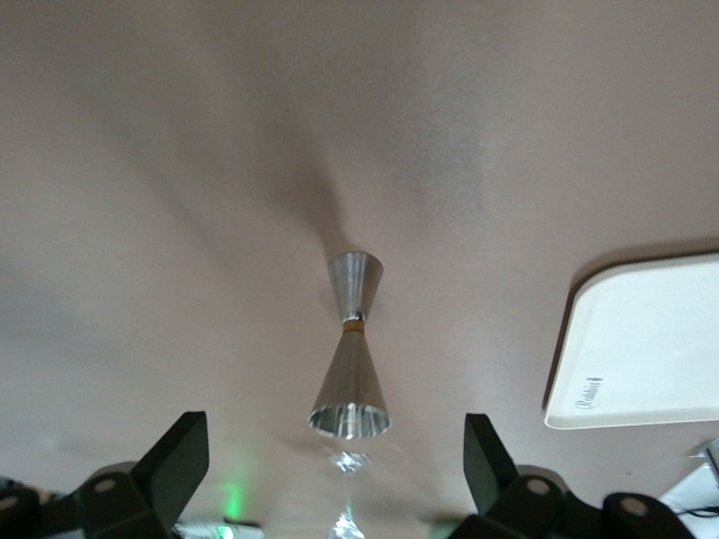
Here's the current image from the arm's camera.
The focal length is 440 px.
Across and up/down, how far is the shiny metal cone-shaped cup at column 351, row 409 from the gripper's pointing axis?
Move 0.3 cm to the right and 2.3 cm down.
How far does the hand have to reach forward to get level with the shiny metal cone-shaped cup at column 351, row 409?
It's 8.5 cm.
